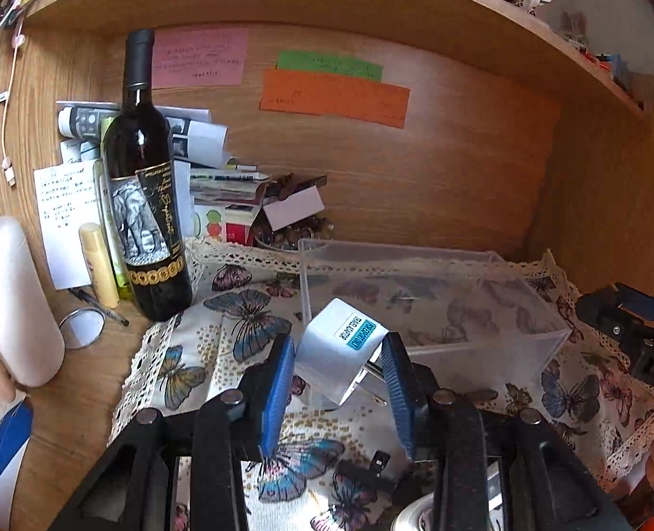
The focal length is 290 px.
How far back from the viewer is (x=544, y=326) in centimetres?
24.2

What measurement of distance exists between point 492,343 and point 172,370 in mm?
268

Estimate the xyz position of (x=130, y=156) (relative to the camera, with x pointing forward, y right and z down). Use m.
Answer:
(0.192, -0.165, -0.090)

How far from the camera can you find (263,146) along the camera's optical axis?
382 millimetres

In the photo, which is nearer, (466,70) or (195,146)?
(195,146)

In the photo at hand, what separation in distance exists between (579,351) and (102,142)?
2.050ft

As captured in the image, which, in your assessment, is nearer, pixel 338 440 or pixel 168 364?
pixel 338 440

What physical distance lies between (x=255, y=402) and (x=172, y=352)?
204 millimetres

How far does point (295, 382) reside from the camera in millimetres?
232

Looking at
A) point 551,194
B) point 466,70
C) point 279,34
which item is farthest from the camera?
point 551,194

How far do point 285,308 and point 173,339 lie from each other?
0.125 meters

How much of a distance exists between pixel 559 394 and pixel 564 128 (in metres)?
0.461

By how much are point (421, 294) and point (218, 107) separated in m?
0.378

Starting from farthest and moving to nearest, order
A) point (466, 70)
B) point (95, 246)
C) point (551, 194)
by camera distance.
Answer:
1. point (551, 194)
2. point (466, 70)
3. point (95, 246)

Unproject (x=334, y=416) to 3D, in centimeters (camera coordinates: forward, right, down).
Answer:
(20.6, 0.5, 11.8)

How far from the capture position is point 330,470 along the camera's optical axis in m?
0.168

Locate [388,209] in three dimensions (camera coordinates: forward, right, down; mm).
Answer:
(452, 97, -88)

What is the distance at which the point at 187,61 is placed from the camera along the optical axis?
0.297 m

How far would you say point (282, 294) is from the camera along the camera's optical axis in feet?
1.093

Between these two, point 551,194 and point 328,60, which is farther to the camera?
point 551,194

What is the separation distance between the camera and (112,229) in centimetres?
25.3

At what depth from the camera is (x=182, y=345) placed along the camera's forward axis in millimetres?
245

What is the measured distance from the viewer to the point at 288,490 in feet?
0.493
